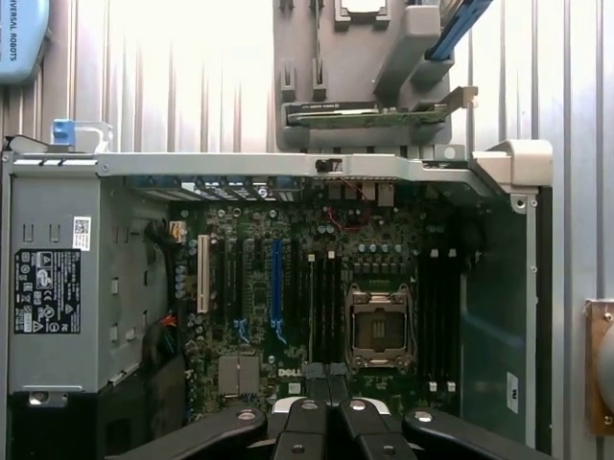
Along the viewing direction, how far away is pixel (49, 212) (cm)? 28.3 centimetres
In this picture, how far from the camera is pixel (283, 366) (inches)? 16.9 inches
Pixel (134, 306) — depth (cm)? 34.6 centimetres
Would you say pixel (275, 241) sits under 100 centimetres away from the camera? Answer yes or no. yes
